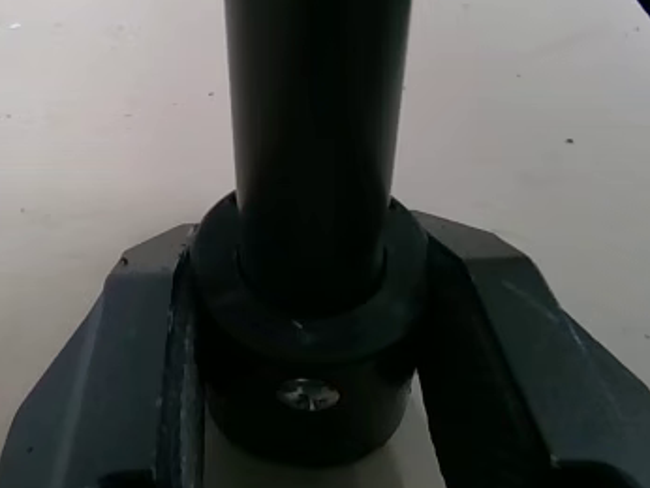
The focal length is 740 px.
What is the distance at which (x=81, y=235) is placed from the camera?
114 millimetres

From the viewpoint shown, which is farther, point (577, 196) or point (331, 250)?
point (577, 196)

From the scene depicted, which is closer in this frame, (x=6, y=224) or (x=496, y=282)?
(x=496, y=282)

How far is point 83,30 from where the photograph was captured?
14.6 cm

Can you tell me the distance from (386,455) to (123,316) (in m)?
0.046

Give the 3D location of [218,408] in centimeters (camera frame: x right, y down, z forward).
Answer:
(-1.3, 1.9, 8.9)

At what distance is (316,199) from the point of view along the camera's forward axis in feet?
0.228

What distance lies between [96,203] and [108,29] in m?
0.047

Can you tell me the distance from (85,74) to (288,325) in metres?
0.084

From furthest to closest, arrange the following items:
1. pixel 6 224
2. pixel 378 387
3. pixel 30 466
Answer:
1. pixel 6 224
2. pixel 378 387
3. pixel 30 466

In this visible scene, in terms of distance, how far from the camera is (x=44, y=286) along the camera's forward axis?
0.355 ft

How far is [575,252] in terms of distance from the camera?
0.127 meters

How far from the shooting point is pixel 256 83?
6.3 centimetres

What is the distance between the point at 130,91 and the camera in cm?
13.6

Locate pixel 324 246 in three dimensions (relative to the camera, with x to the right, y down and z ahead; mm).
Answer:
(0, 0, 73)

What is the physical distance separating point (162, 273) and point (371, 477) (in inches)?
1.65

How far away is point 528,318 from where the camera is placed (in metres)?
0.071

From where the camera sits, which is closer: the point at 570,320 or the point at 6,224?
the point at 570,320

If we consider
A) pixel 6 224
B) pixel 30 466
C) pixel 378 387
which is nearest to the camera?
pixel 30 466

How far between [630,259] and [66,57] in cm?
10.8

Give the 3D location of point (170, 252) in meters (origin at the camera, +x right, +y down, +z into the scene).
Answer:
(-0.016, 0.001, 0.079)

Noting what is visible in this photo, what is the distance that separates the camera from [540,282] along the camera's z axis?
0.075 m

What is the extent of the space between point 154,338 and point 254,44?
2.7 cm
